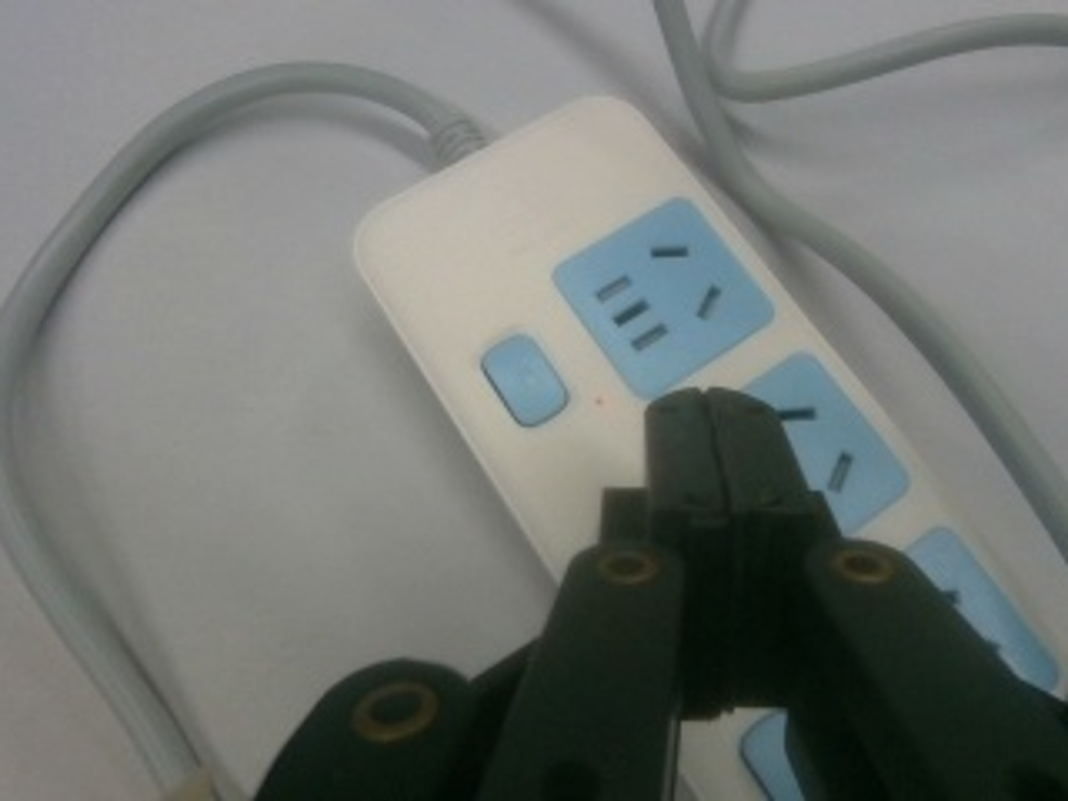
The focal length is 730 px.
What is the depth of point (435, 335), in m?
0.143
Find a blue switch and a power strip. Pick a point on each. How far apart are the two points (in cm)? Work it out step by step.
Blue switch: pixel (525, 382), depth: about 14.0 cm
Power strip: pixel (602, 302), depth: about 14.6 cm
Difference in the image plane: about 2.2 cm
Depth difference = 14.6 - 14.0 = 0.6 cm
Distance = sqrt(difference in the image plane^2 + depth difference^2) = sqrt(2.2^2 + 0.6^2) = 2.3 cm
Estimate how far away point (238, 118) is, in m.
0.189
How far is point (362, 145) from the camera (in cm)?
18.8
